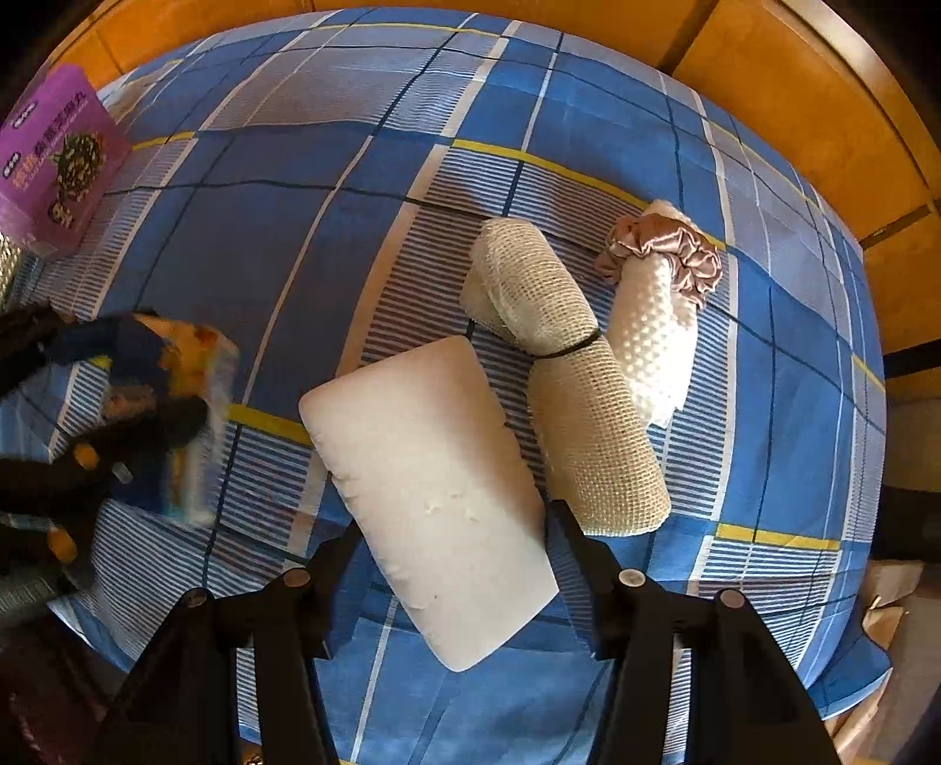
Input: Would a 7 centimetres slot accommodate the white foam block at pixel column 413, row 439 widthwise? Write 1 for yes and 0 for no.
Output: 1
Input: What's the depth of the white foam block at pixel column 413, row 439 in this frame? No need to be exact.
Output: 10 centimetres
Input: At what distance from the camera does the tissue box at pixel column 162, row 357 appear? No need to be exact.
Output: 9 centimetres
